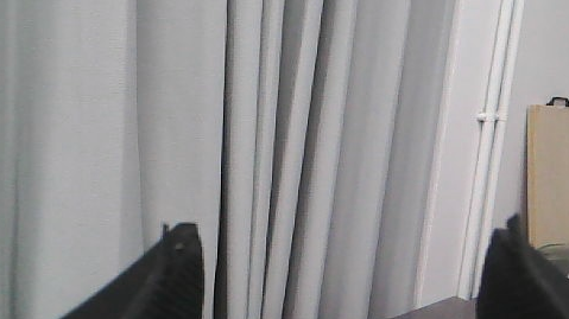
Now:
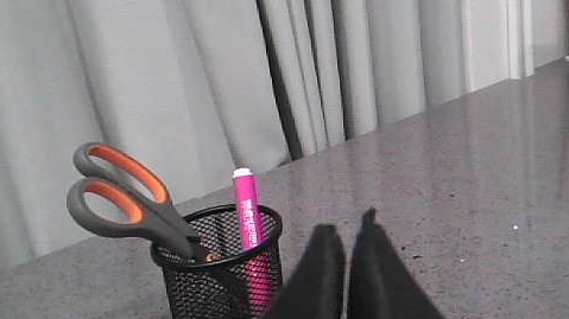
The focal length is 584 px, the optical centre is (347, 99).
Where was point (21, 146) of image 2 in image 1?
out of view
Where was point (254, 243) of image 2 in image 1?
out of view
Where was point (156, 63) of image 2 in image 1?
[95, 272]
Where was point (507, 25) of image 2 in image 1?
[464, 240]
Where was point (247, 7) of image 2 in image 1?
[210, 211]
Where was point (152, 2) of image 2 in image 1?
[111, 210]
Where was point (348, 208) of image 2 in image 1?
out of view
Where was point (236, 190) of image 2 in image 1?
out of view
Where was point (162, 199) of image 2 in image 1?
out of view
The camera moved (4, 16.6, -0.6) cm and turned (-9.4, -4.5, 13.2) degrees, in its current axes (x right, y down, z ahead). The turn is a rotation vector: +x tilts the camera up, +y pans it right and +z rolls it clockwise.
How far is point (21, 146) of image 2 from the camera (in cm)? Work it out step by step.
In image 1: out of view, so can't triangulate
Depth by eye ≈ 57.8 cm
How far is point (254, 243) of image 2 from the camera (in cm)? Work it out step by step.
In image 1: out of view, so can't triangulate
Depth by eye ≈ 40.7 cm
